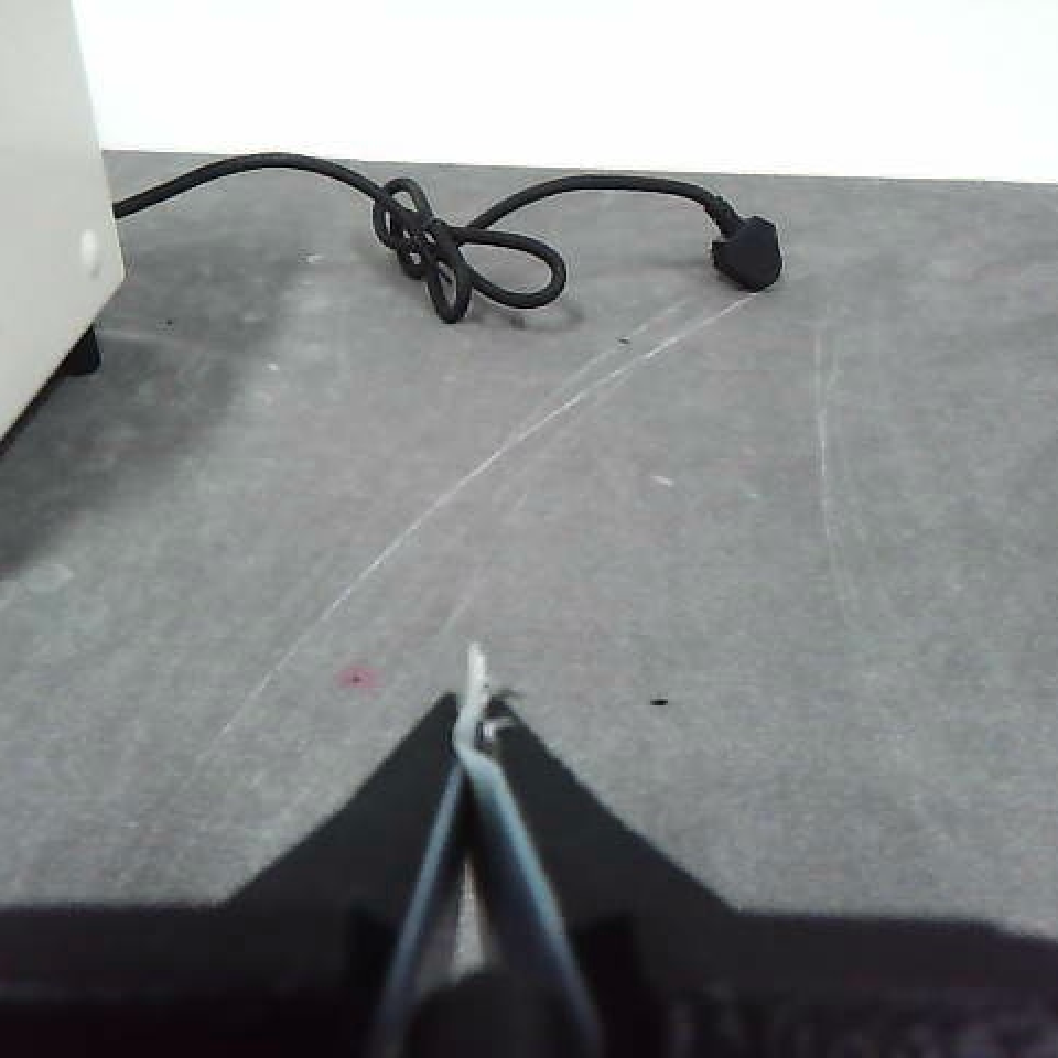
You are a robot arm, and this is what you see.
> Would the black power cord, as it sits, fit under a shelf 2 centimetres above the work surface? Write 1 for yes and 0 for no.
0
